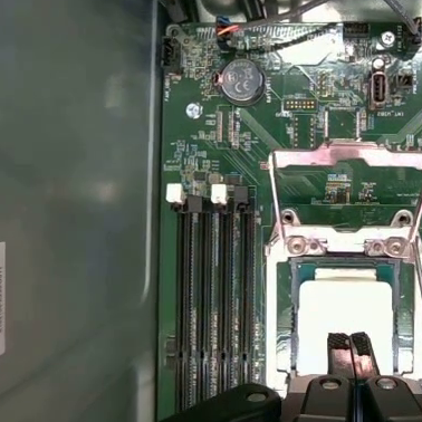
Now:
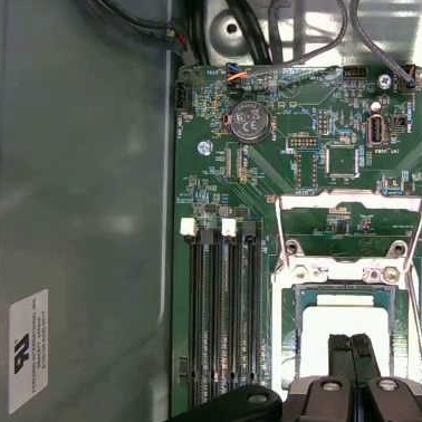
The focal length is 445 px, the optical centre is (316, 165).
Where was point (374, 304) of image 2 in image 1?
[377, 278]
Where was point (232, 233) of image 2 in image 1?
[223, 201]
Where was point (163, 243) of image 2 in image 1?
[148, 213]
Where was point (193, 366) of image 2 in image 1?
[181, 346]
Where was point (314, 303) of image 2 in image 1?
[312, 277]
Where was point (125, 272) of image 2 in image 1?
[103, 238]
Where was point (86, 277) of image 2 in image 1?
[55, 236]
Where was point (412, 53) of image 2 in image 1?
[417, 10]
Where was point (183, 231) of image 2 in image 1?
[169, 198]
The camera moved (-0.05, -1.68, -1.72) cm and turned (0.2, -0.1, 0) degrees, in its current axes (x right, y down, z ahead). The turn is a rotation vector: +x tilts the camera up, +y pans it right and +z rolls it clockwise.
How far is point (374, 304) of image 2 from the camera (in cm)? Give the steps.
Same point in image 1: (377, 278)
Lens distortion: small
Corrected for the turn = (377, 278) rotated by (-0.2, 0.1, 0) degrees = (378, 280)
Parallax in y = 280 - 304 = -24 px
Pixels from centre = 280 - 165 = 115 px
Depth = (focal length * move down - pixels from centre * move ahead) / parallax = (445 * (-1.68) - 115 * (-1.72)) / (-24) = (-747.6 - (-197.8)) / (-24) = -549.8 / (-24) = 22.9 cm
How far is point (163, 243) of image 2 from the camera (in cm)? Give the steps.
Same point in image 1: (148, 213)
Lens distortion: small
Corrected for the turn = (148, 213) rotated by (-0.2, 0.1, 0) degrees = (149, 215)
Parallax in y = 215 - 243 = -28 px
Pixels from centre = 215 - 165 = 50 px
Depth = (focal length * move down - pixels from centre * move ahead) / parallax = (445 * (-1.68) - 50 * (-1.72)) / (-28) = (-747.6 - (-86)) / (-28) = -661.6 / (-28) = 23.6 cm
